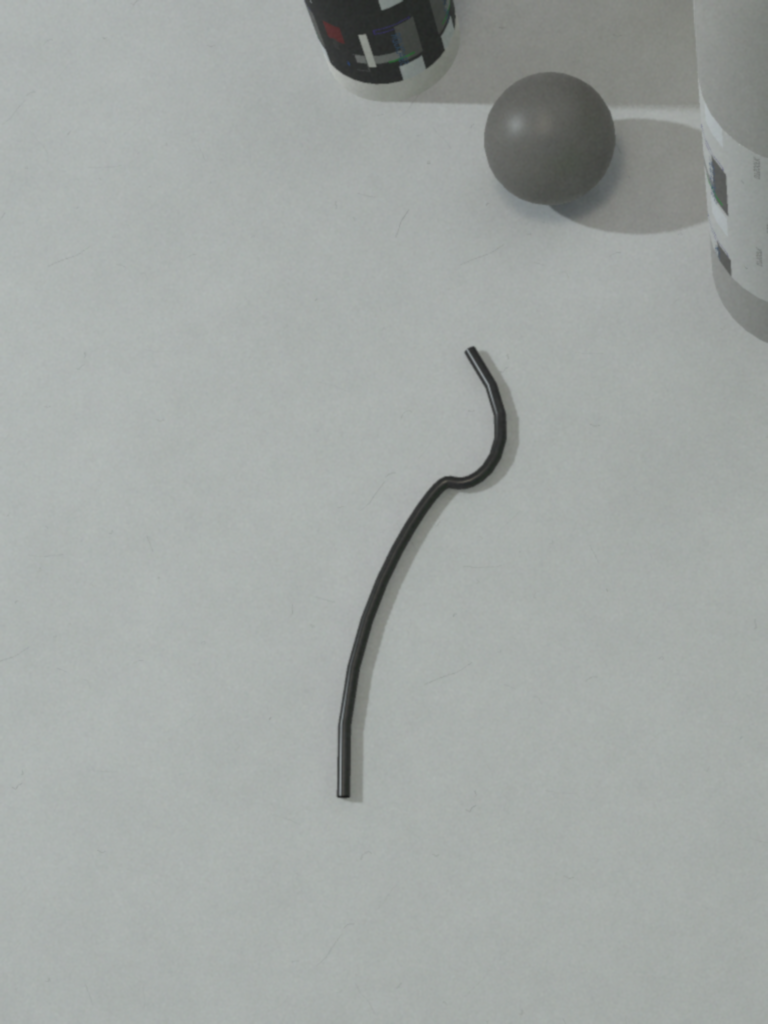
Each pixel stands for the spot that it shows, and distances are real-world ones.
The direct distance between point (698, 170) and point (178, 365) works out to 24.5 centimetres.
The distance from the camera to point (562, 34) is 94.9 centimetres.
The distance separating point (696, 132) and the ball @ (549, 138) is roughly 8.5 centimetres.
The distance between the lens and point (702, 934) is 79.6 centimetres.
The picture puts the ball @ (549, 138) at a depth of 87.0 centimetres.
